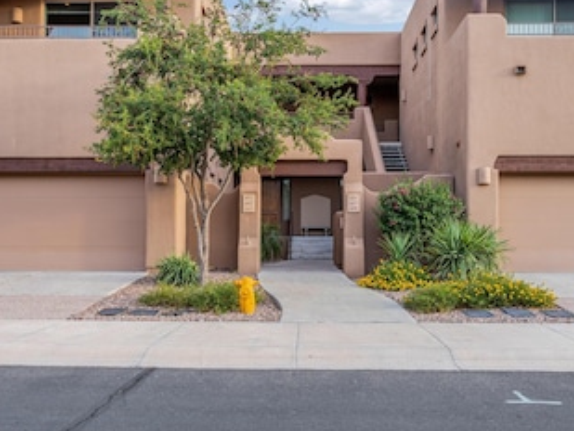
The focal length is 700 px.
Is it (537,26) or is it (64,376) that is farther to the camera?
(537,26)

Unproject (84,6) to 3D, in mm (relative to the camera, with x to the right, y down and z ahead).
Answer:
(-5402, -5551, 19004)

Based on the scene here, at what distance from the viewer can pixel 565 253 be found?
16.7 m

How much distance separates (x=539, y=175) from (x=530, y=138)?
37.7 inches

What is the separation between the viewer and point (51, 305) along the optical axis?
11545mm

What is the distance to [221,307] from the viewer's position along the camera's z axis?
10778mm

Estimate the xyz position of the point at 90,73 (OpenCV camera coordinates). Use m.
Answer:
(-4.56, -3.27, 16.42)

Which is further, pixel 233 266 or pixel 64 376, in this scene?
pixel 233 266

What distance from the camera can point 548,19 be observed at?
759 inches

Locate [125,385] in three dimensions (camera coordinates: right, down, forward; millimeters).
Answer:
(-1575, 1658, 6748)

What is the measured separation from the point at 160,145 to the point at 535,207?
958 centimetres

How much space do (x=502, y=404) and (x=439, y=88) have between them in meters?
14.5

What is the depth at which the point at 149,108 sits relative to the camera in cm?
1126

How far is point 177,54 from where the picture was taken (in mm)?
11838

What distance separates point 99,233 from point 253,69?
21.9ft

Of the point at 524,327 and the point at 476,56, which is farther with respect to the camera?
the point at 476,56

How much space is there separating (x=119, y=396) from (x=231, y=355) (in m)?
1.91

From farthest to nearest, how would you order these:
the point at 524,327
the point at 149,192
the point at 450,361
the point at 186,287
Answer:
the point at 149,192 > the point at 186,287 > the point at 524,327 > the point at 450,361

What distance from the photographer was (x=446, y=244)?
14.3 metres

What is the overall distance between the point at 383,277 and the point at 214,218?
5.24 metres

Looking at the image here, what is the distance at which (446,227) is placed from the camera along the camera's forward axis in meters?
14.6

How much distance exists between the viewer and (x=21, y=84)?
1638 cm

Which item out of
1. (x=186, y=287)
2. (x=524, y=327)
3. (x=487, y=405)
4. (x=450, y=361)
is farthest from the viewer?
(x=186, y=287)
